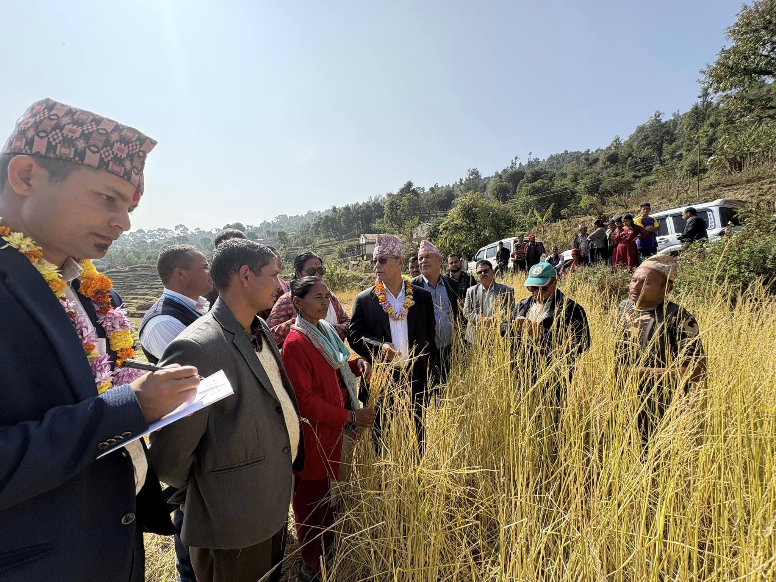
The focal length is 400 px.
The distance separating point (42, 357) and the white dress shirt near (71, 295) is roughly 185 millimeters.
distance from point (108, 154) to the pen in hand near (147, 366) is roughly 386 millimeters
The pen in hand near (147, 366) is at a depth of 720 millimeters.
The z-distance from the camera to the white dress shirt near (71, 295) is 778 millimeters.
Relative to the camera, point (42, 357) sits at a depth of 636 millimeters.
The distance from the camera to point (108, 154) exceeds that to point (4, 436) by 160 millimeters.
